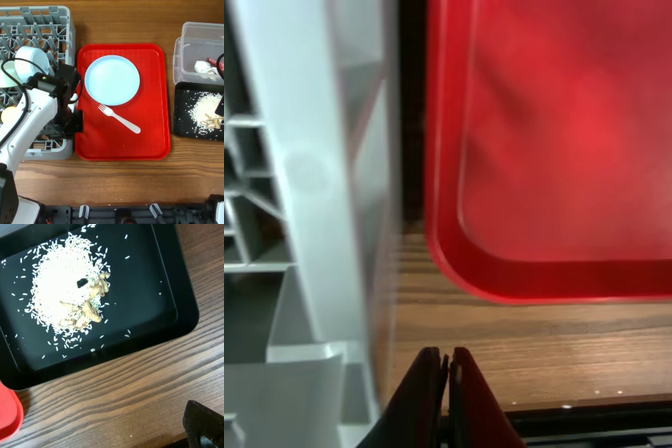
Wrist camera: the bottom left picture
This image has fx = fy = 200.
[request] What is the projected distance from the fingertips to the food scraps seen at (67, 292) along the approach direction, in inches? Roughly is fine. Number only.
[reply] 8
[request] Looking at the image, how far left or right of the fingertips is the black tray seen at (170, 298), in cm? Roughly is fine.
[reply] right by 11
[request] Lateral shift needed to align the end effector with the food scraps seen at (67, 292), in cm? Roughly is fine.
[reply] left by 3
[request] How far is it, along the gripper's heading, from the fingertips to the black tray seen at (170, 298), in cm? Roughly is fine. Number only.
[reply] 20
